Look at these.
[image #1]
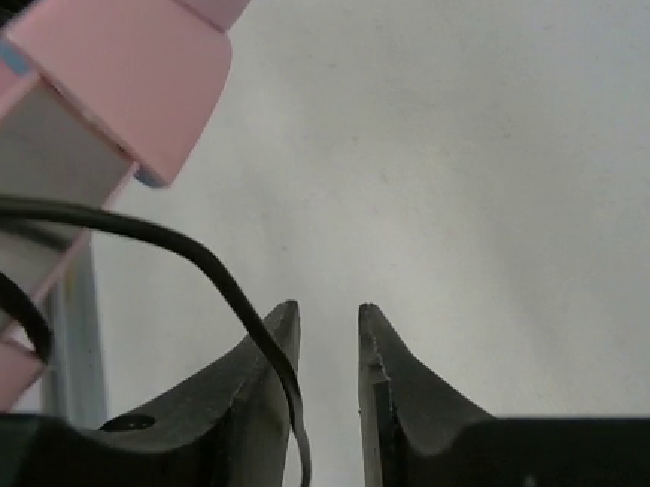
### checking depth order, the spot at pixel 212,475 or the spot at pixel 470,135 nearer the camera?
The spot at pixel 212,475, it seems.

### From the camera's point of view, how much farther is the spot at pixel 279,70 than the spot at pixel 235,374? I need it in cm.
34.0 cm.

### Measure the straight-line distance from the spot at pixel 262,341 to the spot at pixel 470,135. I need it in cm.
Somewhere around 29.4 cm.

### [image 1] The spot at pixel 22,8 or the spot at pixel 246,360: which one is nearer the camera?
The spot at pixel 246,360 is nearer the lens.

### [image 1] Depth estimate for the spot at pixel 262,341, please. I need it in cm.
It's about 11.5 cm away.

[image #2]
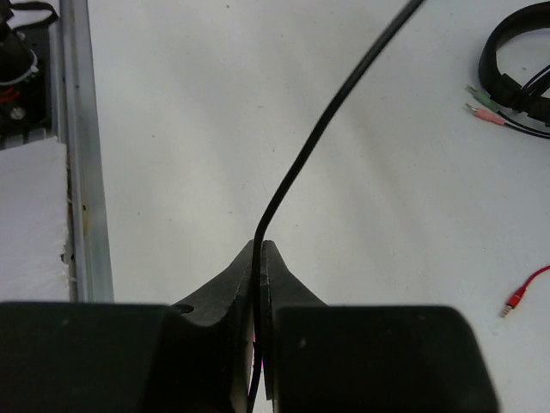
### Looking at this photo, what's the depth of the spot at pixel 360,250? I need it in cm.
Approximately 33.7 cm.

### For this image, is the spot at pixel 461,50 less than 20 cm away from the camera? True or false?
False.

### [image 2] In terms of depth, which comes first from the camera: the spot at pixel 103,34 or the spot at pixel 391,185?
The spot at pixel 391,185, by the look of it.

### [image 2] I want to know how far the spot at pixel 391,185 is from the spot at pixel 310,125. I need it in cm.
My estimate is 11.8 cm.

